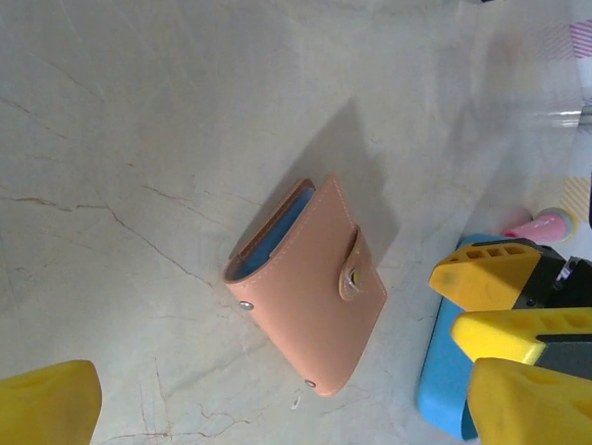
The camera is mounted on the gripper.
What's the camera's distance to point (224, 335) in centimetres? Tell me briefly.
18.8 cm.
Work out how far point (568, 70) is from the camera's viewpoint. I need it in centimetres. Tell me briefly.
62.7 cm, roughly.
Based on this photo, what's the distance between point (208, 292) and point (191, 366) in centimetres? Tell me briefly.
Approximately 3.4 cm.
